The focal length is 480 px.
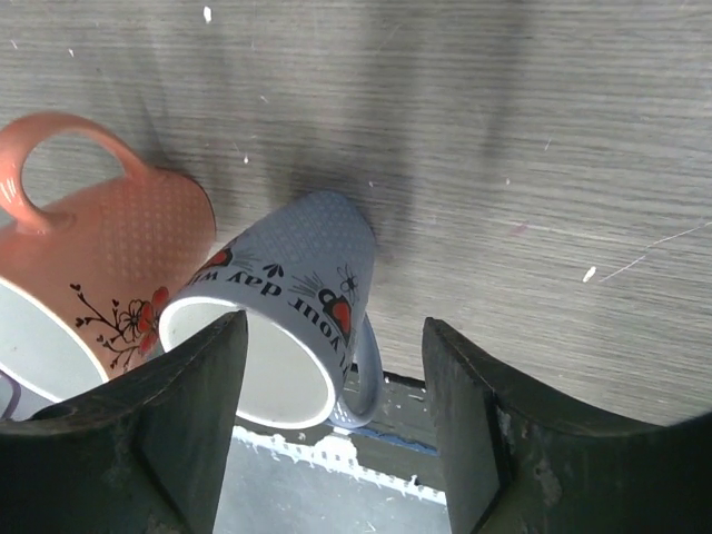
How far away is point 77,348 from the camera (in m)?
0.211

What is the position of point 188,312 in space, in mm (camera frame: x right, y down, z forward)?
(-58, 15, 163)

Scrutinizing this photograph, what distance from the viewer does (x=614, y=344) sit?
0.220 m

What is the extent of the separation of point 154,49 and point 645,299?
232mm

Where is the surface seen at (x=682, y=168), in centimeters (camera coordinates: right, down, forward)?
(11.0, -3.3, 16.5)

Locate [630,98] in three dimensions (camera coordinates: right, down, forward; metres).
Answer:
(0.088, -0.055, 0.157)

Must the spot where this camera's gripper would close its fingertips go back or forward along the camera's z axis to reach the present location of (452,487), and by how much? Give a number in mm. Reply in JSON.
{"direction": "back", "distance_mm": 42}

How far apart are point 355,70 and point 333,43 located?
1.2 cm

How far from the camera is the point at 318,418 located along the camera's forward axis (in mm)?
171

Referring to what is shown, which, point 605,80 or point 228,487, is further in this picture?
point 228,487

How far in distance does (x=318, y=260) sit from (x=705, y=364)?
0.174m

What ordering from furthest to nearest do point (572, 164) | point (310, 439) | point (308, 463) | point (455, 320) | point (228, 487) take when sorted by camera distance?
point (228, 487), point (308, 463), point (310, 439), point (455, 320), point (572, 164)

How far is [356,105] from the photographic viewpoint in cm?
18.9

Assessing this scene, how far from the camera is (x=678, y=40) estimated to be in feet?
0.472

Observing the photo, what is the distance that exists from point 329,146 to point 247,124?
1.54 inches

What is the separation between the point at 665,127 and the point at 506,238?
0.068 metres

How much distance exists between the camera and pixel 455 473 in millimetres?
104

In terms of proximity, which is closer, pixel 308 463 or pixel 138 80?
pixel 138 80

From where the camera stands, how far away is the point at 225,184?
0.237 m

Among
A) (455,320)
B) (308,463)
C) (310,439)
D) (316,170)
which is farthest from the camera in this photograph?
(308,463)

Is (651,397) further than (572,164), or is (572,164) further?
(651,397)

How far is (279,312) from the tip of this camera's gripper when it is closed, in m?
0.017

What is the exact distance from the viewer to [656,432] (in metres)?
0.044

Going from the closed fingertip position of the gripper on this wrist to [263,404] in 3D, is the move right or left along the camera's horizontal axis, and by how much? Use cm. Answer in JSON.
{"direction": "left", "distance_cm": 2.8}

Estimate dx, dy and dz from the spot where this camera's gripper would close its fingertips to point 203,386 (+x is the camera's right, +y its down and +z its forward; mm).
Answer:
(-24, 8, -49)

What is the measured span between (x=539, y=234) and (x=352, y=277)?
0.079 meters

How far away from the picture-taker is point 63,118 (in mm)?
173
